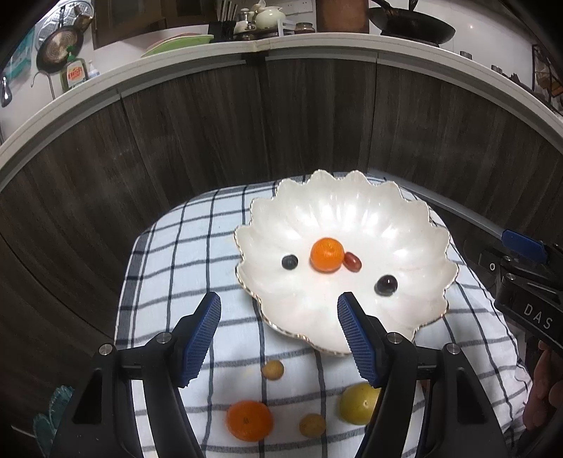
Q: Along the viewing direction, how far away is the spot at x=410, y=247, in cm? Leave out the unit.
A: 28.5
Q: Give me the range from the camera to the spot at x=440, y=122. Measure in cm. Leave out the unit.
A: 35.2
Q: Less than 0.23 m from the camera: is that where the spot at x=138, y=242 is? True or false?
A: False.
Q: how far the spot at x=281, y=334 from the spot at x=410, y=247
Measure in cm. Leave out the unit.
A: 22.5
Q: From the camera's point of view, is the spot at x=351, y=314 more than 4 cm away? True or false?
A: True.
